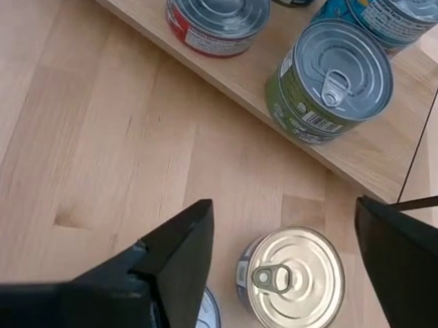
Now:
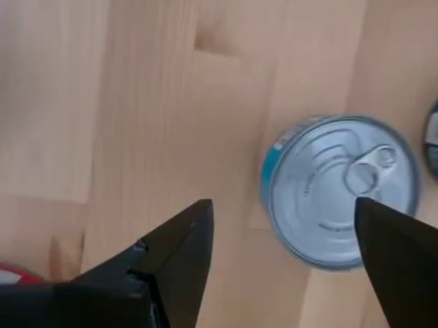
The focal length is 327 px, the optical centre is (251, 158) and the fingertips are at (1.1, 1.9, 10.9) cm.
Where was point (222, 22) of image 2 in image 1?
[77, 205]
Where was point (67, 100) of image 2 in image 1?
out of view
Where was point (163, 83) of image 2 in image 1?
[23, 250]
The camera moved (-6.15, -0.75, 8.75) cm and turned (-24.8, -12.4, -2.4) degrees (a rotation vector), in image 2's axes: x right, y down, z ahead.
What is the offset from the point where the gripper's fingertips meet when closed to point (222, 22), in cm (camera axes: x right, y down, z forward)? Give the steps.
Match in image 1: (77, 205)
Lens distortion: small
With the camera's turn undone = (77, 205) rotated by (24.8, 12.4, 2.4) degrees = (157, 56)
Disparity in x = 157 - 222 = -65 px
Pixels from centre = 157 - 251 = -94 px
Depth = (focal length * move right - pixels from centre * move ahead) / disparity = (327 * (-6.15) - (-94) * 8.75) / (-65) = (-2011.05 - (-822.5)) / (-65) = -1188.55 / (-65) = 18.3 cm
Right of the camera = (x - centre x) * depth / focal length = (222 - 251) * 18.3 / 327 = -1.6 cm
Down from the camera = (y - centre y) * depth / focal length = (22 - 158) * 18.3 / 327 = -7.6 cm
From the fingertips = (right, down, depth) - fingertips = (-1.6, -7.6, 18.3) - (1.1, 1.9, 10.9) = (-2.7, -9.5, 7.4) cm
If I closed now, would that point be between the fingertips? no
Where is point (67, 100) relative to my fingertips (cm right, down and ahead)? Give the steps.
Match in image 1: out of view, so can't triangulate
Estimated depth: about 17.7 cm
Right of the camera = (x - centre x) * depth / focal length = (67 - 251) * 17.7 / 327 = -10.0 cm
Down from the camera = (y - centre y) * depth / focal length = (100 - 158) * 17.7 / 327 = -3.1 cm
From the fingertips = (right, down, depth) - fingertips = (-10.0, -3.1, 17.7) - (1.1, 1.9, 10.9) = (-11.1, -5.0, 6.8) cm
If I closed now, would that point be between the fingertips? no
